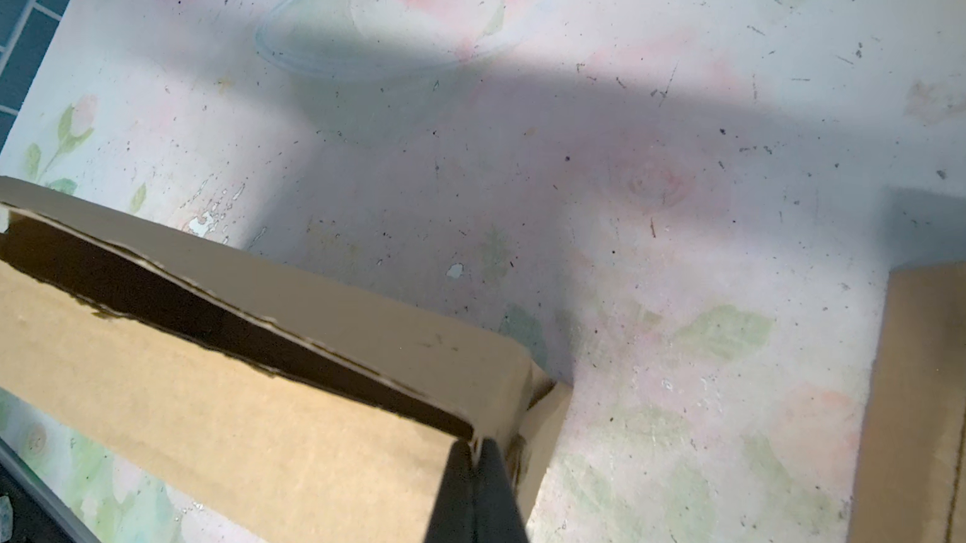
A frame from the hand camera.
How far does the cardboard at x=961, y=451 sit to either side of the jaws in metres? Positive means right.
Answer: 0.200
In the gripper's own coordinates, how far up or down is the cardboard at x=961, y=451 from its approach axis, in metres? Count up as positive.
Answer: -0.067
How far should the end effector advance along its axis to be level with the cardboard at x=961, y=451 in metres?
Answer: 0.050
